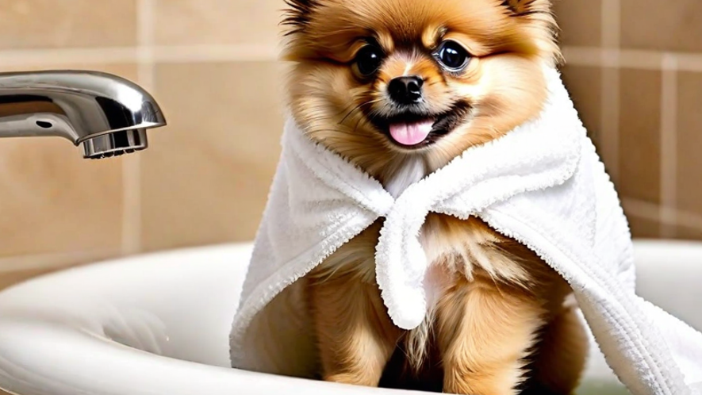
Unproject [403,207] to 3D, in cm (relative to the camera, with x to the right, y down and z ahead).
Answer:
(3, 1, 54)

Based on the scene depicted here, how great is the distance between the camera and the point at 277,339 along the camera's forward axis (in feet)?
2.19

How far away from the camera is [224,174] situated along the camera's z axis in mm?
1137

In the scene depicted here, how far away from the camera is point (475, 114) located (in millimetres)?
550

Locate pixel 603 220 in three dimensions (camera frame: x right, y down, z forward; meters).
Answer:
(0.16, 0.01, 0.66)

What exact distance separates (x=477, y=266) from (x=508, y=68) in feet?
0.36

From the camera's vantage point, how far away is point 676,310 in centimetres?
88

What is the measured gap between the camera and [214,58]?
1119 millimetres

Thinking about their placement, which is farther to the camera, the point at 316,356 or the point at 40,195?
the point at 40,195

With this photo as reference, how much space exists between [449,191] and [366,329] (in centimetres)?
10

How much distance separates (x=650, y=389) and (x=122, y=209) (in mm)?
650

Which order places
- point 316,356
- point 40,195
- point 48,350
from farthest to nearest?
1. point 40,195
2. point 316,356
3. point 48,350

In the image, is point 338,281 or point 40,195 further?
point 40,195

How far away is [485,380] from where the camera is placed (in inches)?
21.9

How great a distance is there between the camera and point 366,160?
57cm

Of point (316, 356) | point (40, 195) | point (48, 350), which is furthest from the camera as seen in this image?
point (40, 195)

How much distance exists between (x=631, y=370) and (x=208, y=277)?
1.28ft

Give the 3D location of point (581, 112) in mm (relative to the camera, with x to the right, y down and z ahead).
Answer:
(183, -68, 813)

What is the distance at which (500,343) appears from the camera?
1.84ft

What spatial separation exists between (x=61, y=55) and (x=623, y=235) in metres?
0.62

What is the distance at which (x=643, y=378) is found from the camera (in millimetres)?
611

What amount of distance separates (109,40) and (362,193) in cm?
60
